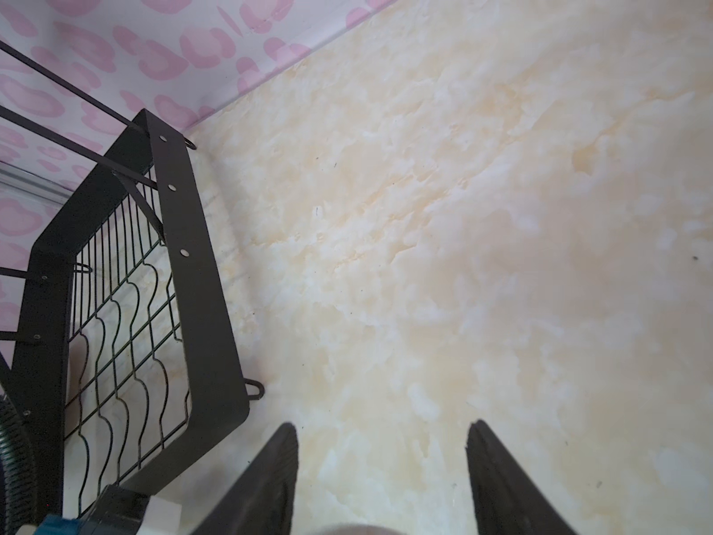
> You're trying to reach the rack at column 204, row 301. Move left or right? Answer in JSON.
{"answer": "left"}
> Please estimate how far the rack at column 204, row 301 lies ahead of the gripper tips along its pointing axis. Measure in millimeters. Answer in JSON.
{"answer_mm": 162}
